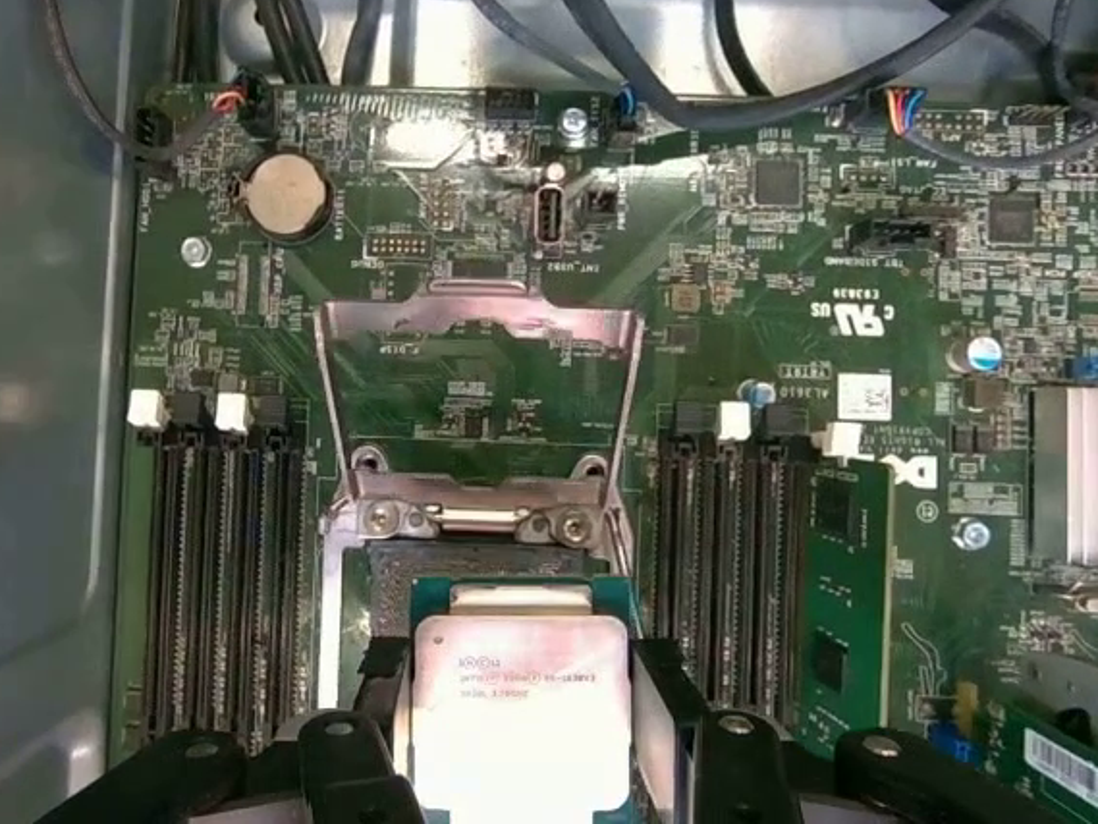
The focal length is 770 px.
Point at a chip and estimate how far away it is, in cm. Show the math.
Pixel: (1010, 211)
Edge pixels: (1013, 192), (1013, 244)
Apparent size = 244 − 192 = 52 px
Physical size ≈ 1.3 cm
Depth = focal length × physical size ÷ apparent size = 770 × 1.3 ÷ 52 = 19.2 cm
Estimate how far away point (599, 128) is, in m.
0.193
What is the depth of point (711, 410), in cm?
17.4
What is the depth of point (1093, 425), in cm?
17.4
